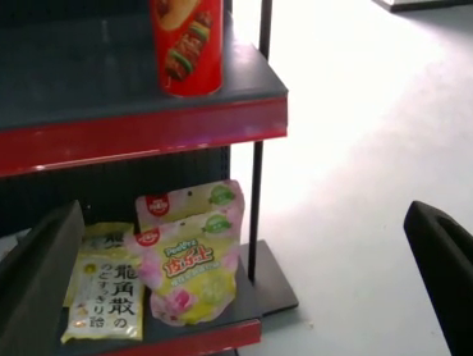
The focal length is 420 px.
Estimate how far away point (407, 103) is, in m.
2.18
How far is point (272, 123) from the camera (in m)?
0.43
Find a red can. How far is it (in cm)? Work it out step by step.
Position in the image: (186, 45)
Opposite edges: (155, 48), (221, 48)
Apparent span = 221 - 155 = 66 px
Real span ≈ 6.3 cm
Depth = focal length × real span / apparent span = 420 × 6.3 / 66 = 40.1 cm
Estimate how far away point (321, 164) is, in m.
1.84
